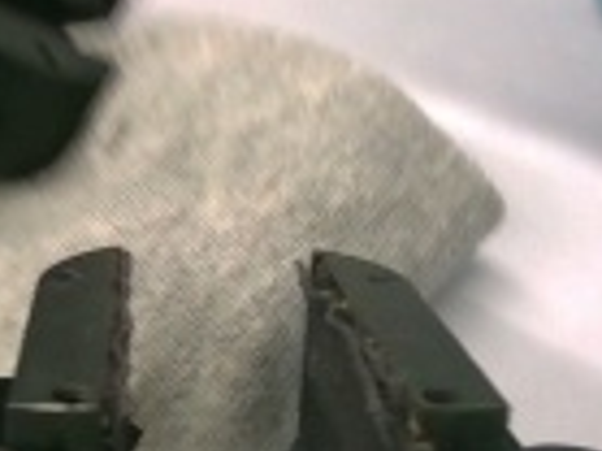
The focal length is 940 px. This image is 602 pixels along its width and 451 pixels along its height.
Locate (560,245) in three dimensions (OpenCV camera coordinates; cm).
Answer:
(3.4, 0.3, 13.7)

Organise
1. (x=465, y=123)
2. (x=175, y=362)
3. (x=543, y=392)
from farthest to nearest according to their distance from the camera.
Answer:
(x=465, y=123) → (x=543, y=392) → (x=175, y=362)

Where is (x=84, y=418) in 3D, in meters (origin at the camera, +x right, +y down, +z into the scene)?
(-0.016, 0.014, 0.068)

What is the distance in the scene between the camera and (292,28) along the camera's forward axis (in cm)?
17.8

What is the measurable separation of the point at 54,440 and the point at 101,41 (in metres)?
0.094

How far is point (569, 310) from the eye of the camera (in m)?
0.130

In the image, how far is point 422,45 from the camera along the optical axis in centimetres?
16.8

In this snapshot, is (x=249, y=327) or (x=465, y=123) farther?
(x=465, y=123)

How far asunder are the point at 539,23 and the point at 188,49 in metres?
0.064

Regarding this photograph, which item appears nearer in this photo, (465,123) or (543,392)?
(543,392)

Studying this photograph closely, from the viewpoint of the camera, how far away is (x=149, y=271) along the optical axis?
102 millimetres

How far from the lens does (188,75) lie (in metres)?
0.131

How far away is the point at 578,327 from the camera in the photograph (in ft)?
0.419

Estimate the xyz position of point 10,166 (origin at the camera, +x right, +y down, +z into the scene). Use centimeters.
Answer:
(-4.1, -0.8, 12.9)

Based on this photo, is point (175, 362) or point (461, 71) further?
point (461, 71)

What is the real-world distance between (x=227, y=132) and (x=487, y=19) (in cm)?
6.9

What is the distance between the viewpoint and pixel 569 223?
13.9cm

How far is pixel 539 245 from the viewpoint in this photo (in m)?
0.137

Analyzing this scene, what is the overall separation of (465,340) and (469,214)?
0.019m

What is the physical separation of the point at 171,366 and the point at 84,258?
14 millimetres

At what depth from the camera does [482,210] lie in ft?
0.391

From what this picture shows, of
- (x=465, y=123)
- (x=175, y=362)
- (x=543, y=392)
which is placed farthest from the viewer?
(x=465, y=123)

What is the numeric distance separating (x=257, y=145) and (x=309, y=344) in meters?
0.028
